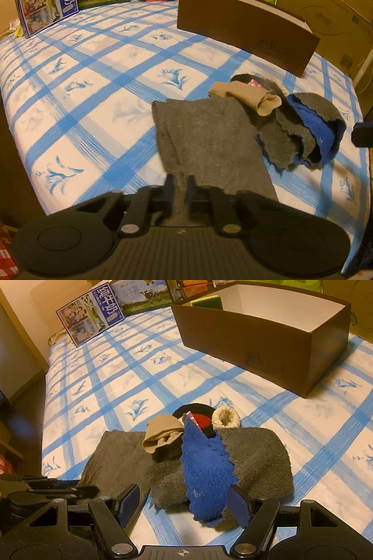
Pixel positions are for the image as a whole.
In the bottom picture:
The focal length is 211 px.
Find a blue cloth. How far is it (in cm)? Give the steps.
Position in the image: (206, 468)
Endpoints: (182, 473), (233, 463)
Size in pixels = √((233 − 182)² + (473 − 463)²) = 52 px
Real size ≈ 5.5 cm
Distance = focal length × real size / size in pixels = 211 × 5.5 / 52 = 22.3 cm
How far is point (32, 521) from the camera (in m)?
0.063
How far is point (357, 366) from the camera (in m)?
0.299
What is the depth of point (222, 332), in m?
0.356
